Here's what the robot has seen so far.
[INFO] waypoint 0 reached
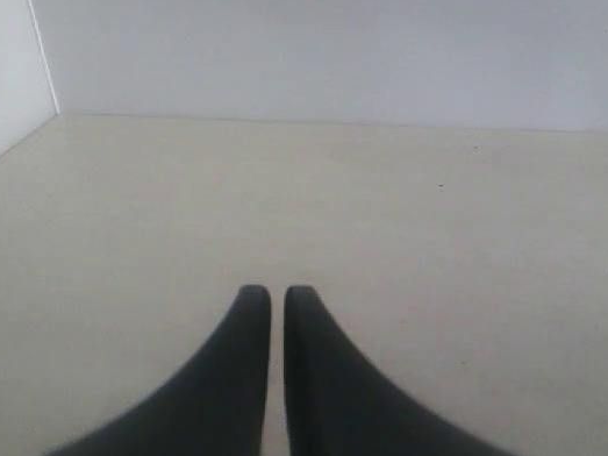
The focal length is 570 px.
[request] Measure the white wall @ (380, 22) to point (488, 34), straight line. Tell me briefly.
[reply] Close to 0.115 m.
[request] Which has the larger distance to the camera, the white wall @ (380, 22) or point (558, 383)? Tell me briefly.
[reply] The white wall @ (380, 22).
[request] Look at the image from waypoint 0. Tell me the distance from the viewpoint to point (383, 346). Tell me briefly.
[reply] Looks like 0.387 m.
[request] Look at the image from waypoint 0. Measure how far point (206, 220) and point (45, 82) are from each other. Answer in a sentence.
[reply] I'd say 0.352 m.
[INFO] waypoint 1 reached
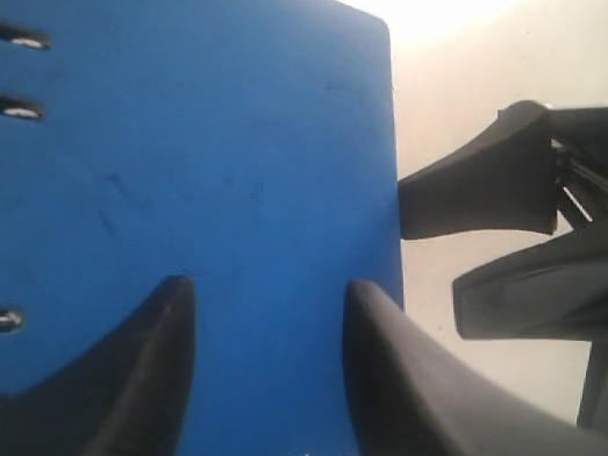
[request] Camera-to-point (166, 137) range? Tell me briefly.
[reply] Somewhere near 0.139 m.
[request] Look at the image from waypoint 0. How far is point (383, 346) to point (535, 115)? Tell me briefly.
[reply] Somewhere around 0.401 m.
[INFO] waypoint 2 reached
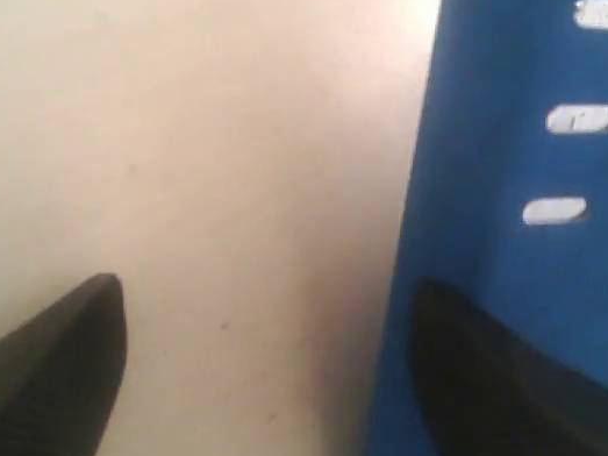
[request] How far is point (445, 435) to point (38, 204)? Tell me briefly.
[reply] Estimated: 0.098 m.
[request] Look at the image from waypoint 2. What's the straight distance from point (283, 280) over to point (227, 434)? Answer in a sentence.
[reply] That's roughly 0.044 m.
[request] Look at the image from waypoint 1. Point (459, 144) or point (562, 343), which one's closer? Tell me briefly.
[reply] point (459, 144)
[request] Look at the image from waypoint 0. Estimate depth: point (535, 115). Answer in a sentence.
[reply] It's about 0.659 m away.
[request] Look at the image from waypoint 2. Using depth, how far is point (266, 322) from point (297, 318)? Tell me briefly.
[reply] Approximately 0.011 m.
